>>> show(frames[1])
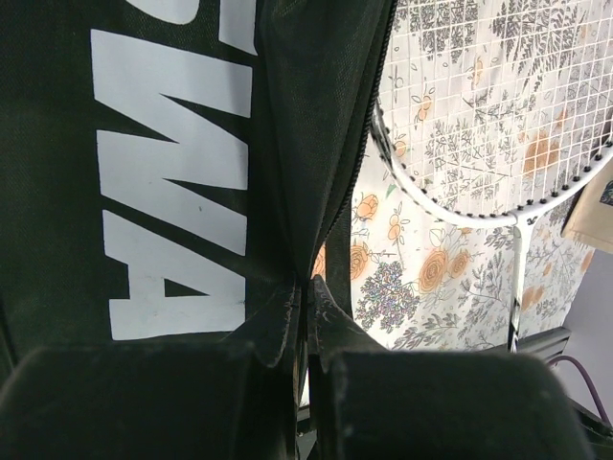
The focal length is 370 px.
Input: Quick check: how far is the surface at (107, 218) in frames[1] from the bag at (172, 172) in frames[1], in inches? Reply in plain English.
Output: Roughly 1.2 in.
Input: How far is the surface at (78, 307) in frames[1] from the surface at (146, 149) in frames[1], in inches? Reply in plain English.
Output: I'd say 2.8 in.
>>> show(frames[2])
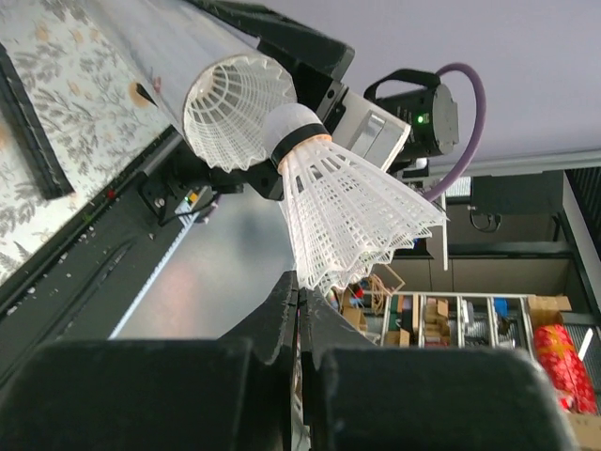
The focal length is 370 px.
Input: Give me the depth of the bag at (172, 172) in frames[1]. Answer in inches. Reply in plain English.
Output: I'd estimate 6.1 in.
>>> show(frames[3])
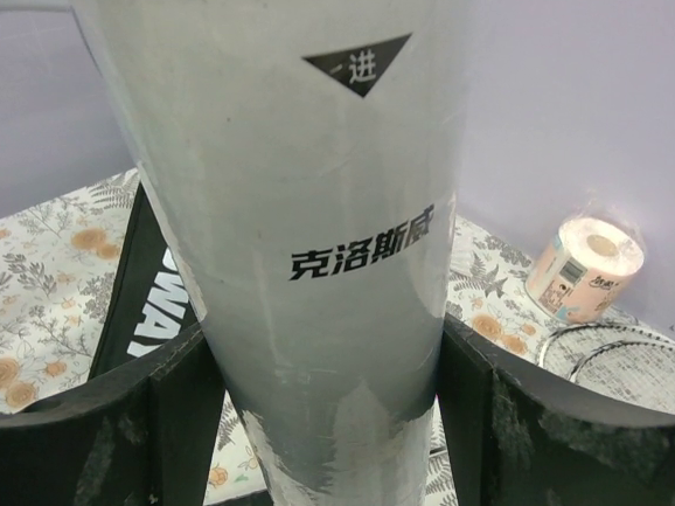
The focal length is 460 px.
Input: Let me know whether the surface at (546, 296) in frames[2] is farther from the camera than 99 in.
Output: Yes.
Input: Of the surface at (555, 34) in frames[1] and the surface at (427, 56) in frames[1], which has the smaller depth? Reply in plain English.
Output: The surface at (427, 56) in frames[1] is the nearer one.
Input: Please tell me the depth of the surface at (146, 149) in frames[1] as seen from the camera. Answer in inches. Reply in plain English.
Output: The depth is 5.8 in.
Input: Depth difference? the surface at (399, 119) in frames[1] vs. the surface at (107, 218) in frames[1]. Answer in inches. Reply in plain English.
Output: The surface at (399, 119) in frames[1] is 3.6 in farther back.
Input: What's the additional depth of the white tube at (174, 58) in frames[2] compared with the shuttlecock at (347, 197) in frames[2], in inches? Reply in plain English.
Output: Approximately 1.7 in.
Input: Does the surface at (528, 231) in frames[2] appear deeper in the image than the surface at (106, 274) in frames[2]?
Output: Yes.
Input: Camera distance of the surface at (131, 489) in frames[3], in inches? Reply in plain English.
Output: 3.0 in or so.
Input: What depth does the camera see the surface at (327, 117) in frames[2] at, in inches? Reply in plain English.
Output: Depth: 10.2 in.
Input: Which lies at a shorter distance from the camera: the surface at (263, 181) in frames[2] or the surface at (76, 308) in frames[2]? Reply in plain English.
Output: Pretty sure it's the surface at (263, 181) in frames[2].
